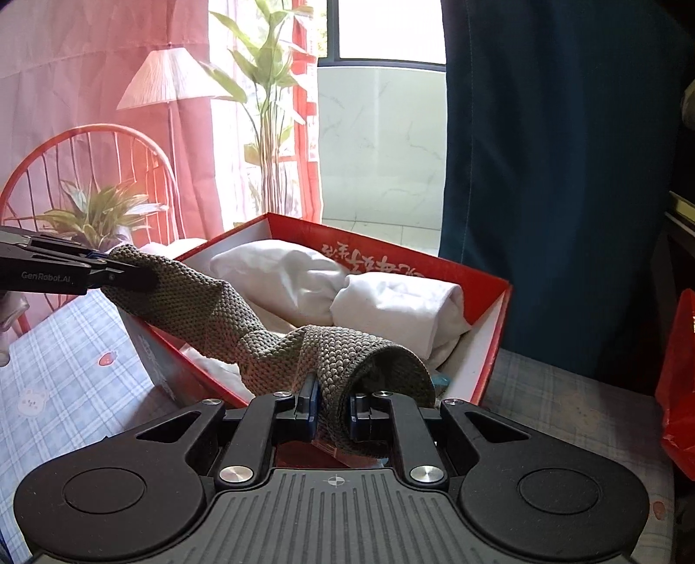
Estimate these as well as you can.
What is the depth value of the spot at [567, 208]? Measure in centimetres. 26.8 cm
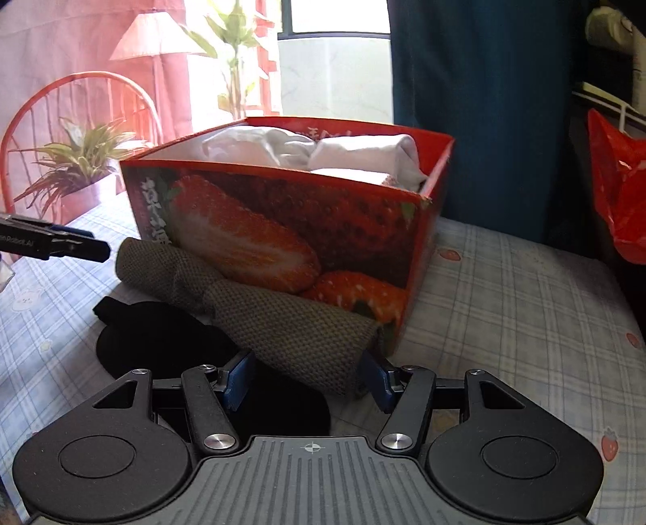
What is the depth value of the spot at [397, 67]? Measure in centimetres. 34.0 cm
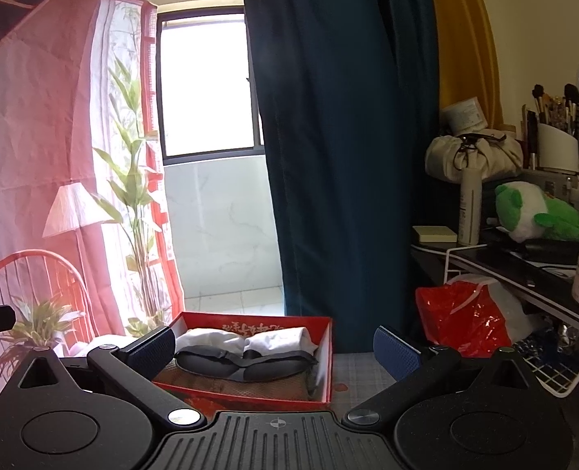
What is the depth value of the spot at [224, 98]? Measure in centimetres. 209.7 cm
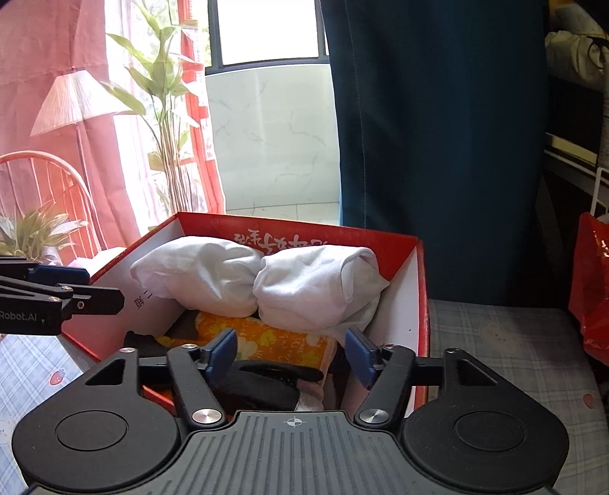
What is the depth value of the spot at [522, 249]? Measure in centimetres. 29.3 cm
